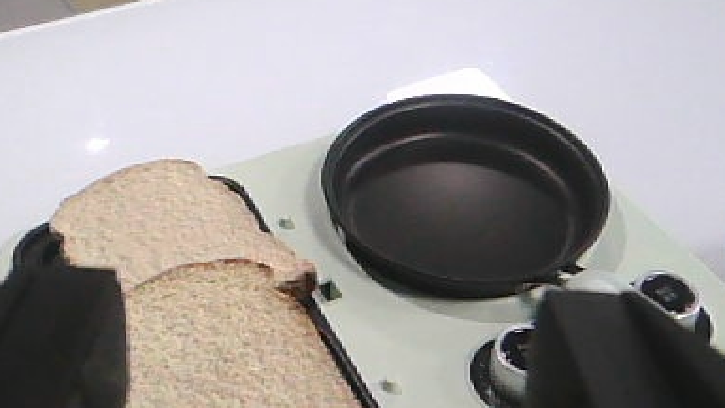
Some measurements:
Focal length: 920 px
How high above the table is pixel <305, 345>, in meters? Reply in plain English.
Its height is 0.081 m.
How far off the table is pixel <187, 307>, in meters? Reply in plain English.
Its height is 0.087 m.
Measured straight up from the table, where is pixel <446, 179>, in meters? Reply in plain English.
Its height is 0.057 m.
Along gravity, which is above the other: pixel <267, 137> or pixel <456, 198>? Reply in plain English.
Pixel <456, 198> is higher.
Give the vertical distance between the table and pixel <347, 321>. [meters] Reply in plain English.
It's 0.059 m up.
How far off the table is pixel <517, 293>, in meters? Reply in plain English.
It's 0.062 m up.
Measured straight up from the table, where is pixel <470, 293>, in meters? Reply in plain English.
It's 0.067 m up.
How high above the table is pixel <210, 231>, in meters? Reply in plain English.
It's 0.076 m up.
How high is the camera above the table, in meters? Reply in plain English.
It's 0.431 m up.
